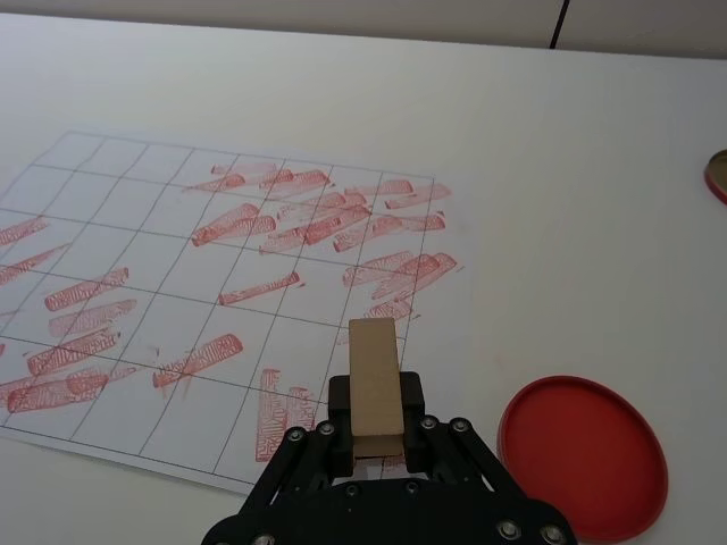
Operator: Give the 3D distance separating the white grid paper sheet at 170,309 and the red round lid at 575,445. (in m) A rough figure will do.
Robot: 0.20 m
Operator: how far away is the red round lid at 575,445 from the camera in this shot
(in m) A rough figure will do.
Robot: 0.19 m
